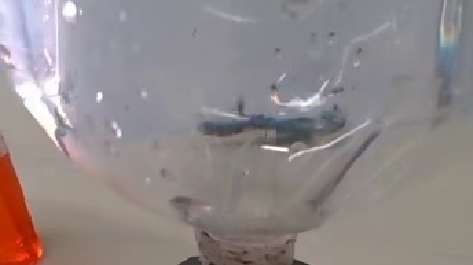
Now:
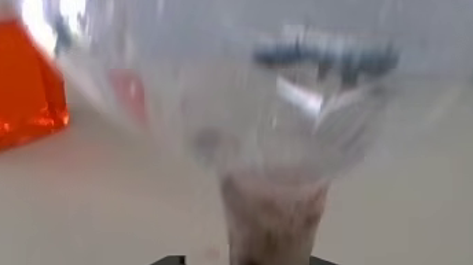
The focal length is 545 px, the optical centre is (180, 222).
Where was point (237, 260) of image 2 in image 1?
on the gripper
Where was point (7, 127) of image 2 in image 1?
out of view
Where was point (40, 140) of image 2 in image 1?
out of view
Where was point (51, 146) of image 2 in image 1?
out of view
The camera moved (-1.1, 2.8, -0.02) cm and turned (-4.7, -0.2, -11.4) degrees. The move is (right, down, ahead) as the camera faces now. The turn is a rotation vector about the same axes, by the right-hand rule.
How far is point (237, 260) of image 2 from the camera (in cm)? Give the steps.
In image 1: it moves with the camera, so can't triangulate
Estimated depth ≈ 7.6 cm
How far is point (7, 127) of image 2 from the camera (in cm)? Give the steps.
In image 1: out of view, so can't triangulate
Estimated depth ≈ 24.8 cm
